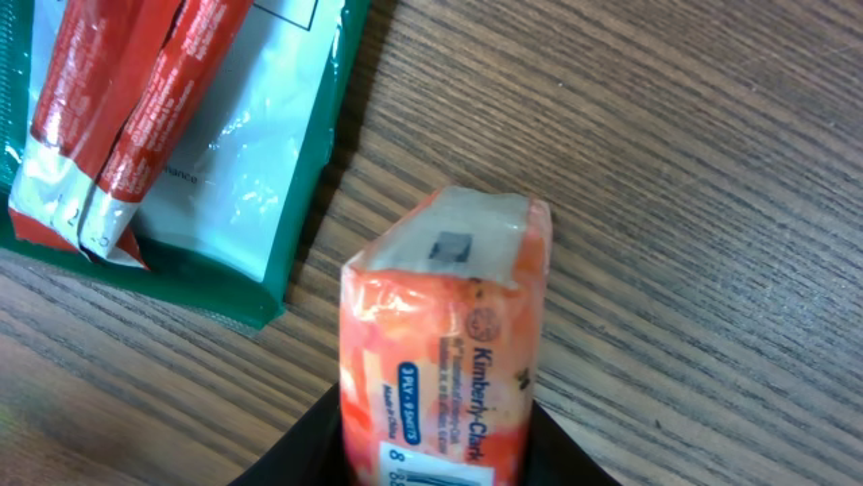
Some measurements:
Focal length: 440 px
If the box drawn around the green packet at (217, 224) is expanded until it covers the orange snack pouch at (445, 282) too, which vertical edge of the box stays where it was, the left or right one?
left
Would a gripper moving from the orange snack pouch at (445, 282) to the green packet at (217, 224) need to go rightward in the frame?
no
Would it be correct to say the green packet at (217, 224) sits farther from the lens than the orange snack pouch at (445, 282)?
yes
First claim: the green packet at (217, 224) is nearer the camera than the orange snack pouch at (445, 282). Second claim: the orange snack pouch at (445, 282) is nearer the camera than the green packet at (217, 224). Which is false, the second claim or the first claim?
the first claim
